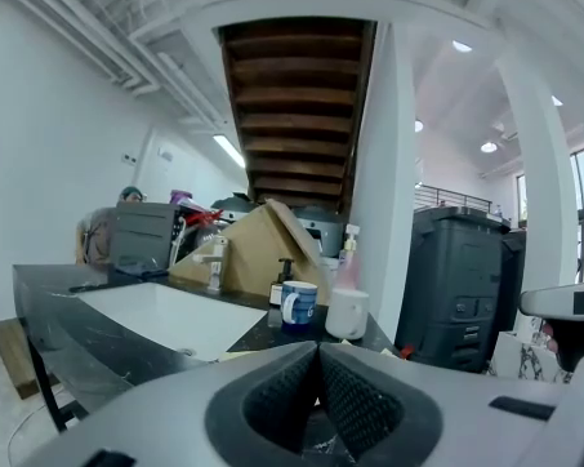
Would the surface at (371,261) be farther from the viewpoint than the surface at (317,147)?
Answer:
no
Along the viewing direction, how far away is the mug @ (299,303) in m?
Answer:
0.37
